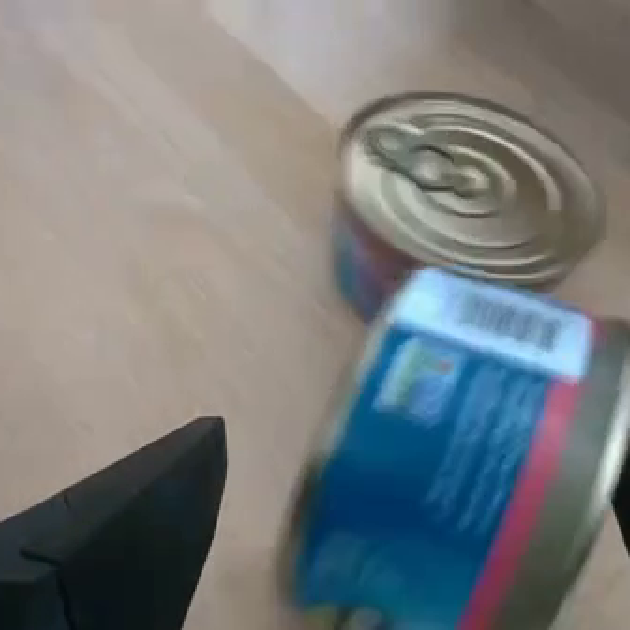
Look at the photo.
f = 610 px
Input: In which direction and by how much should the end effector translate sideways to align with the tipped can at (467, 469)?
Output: Right 5 mm.
